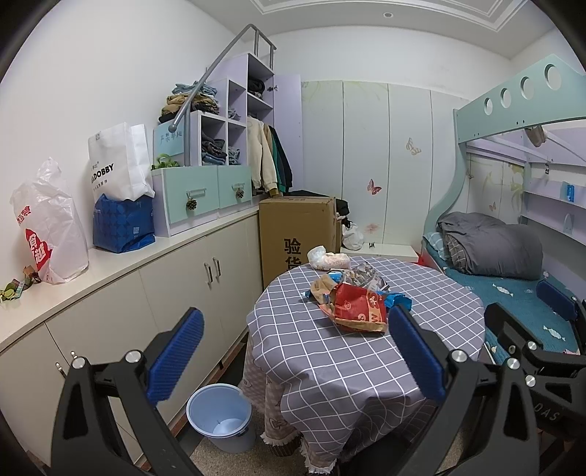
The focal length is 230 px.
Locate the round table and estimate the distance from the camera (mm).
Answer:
(330, 352), 357 mm

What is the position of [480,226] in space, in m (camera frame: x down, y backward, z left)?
(-0.143, -1.307, -1.443)

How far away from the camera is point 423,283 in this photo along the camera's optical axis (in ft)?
1.863

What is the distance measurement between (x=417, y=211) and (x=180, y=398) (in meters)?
2.137

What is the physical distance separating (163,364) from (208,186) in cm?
112.0

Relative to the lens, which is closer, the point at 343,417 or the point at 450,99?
the point at 343,417

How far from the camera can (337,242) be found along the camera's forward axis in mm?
1696

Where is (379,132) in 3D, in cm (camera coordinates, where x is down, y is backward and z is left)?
(-96.2, -166.5, -72.5)

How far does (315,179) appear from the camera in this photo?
1.932m

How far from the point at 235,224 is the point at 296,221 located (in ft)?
1.192

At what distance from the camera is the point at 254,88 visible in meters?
1.517

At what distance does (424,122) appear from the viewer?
4.970ft

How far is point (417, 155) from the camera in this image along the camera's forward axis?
5.337 feet

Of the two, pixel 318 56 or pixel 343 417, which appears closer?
pixel 343 417

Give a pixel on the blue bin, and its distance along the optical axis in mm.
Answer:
(220, 416), 734 mm

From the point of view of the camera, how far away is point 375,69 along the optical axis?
4.883 ft

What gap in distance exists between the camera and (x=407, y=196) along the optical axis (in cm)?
176.0

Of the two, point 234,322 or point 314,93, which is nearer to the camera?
point 234,322

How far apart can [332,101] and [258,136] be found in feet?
2.672
